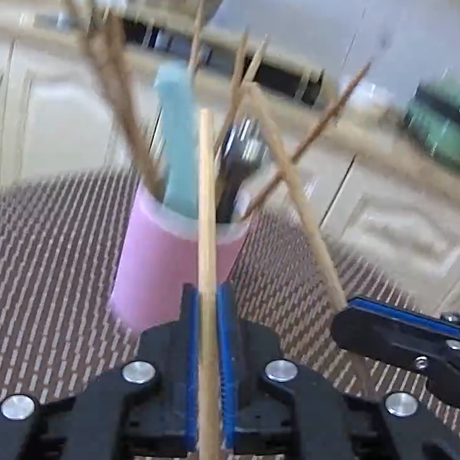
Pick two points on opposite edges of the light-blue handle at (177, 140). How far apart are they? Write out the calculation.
Actual size: about 9.6 cm
Edges: (171, 63), (184, 216)
Apparent size = sqrt((184 - 171)^2 + (216 - 63)^2) = 154 px
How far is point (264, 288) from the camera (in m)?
0.392
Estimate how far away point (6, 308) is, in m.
0.268
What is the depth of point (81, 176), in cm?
46.7
